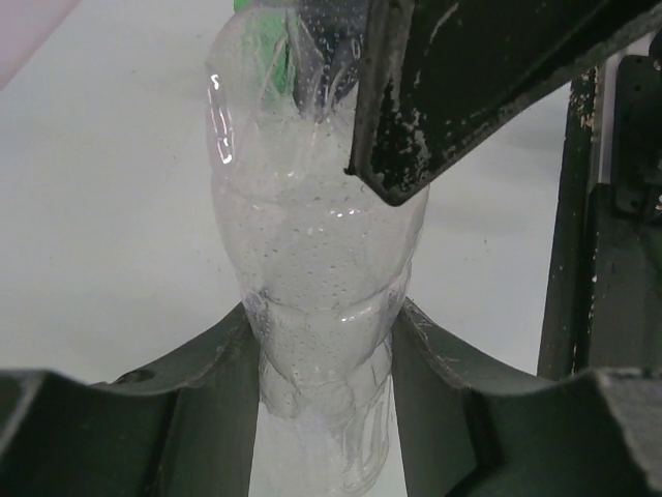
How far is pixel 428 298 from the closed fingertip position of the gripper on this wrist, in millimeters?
212

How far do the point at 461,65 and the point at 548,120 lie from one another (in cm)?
41.3

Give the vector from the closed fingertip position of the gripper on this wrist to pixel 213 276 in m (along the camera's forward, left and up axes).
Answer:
(0.228, 0.111, -0.006)

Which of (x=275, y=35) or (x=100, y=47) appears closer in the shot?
(x=275, y=35)

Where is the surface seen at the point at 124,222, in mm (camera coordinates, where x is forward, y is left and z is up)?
(419, 219, 31)

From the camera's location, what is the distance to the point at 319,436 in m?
0.133

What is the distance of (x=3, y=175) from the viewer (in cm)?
47.1

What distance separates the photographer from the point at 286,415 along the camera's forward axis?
125 mm

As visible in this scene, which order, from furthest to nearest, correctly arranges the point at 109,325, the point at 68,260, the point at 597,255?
the point at 68,260
the point at 109,325
the point at 597,255

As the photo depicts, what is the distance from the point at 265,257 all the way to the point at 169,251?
33.9 centimetres

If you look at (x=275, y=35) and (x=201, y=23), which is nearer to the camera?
(x=275, y=35)

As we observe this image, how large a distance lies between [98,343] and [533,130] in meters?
0.465

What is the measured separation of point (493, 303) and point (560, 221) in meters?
0.104

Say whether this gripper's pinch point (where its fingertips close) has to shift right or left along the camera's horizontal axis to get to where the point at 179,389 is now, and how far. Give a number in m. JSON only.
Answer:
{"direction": "left", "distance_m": 0.023}

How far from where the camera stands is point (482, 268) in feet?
1.145

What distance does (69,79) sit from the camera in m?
0.537

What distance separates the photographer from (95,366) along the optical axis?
1.157 feet

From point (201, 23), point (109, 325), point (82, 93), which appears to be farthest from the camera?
point (201, 23)

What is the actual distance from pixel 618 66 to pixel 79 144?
0.613m

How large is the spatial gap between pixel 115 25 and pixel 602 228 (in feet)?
2.203

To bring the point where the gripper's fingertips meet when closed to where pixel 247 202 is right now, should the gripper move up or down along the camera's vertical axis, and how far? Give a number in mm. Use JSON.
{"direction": "up", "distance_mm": 28}

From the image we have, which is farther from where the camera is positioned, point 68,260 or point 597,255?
point 68,260

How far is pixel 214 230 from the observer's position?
40.0 centimetres

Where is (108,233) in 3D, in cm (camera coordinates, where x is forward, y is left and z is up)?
(41.5, 23.4, 1.9)

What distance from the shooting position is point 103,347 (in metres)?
0.360

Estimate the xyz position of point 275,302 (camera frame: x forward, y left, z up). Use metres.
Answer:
(0.097, 0.014, -0.012)

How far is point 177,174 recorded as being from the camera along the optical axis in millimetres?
439
